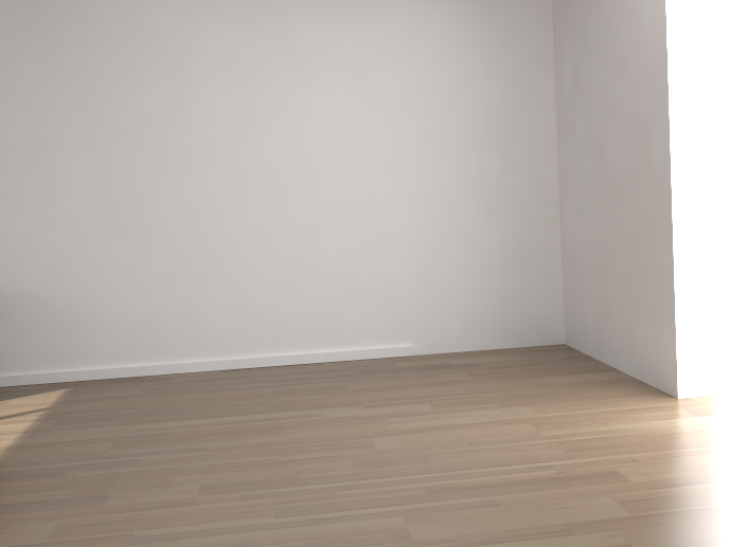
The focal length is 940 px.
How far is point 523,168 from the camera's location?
19.5 ft

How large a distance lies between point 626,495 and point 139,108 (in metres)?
3.81

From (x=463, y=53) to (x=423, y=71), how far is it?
283 mm

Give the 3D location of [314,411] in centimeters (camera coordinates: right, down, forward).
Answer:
(-24, 66, 459)

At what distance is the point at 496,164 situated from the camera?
5.93 m

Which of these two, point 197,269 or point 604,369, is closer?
point 604,369

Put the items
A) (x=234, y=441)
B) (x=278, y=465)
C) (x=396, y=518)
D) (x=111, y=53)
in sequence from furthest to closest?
(x=111, y=53), (x=234, y=441), (x=278, y=465), (x=396, y=518)

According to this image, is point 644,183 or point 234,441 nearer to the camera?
point 234,441

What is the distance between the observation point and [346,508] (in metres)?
3.14

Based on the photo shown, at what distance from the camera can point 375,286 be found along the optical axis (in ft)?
19.4

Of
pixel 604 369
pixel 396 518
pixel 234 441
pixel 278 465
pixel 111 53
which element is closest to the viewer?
pixel 396 518

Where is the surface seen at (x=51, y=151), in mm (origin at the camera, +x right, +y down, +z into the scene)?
(-1836, -718, 5638)

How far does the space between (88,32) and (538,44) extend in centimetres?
274

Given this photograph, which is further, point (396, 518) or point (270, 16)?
point (270, 16)

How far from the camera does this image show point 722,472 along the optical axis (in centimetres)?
325

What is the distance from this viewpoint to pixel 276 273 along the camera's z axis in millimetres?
5834

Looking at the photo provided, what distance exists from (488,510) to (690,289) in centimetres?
187

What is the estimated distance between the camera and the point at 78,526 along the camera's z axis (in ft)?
10.3

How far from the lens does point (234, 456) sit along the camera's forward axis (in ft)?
12.7

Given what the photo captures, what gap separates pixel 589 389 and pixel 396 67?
7.80 feet

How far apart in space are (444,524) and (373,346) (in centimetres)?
303

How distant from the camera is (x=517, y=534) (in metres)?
2.80

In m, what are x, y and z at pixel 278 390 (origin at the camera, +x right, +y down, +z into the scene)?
(-0.46, 0.63, 5.12)
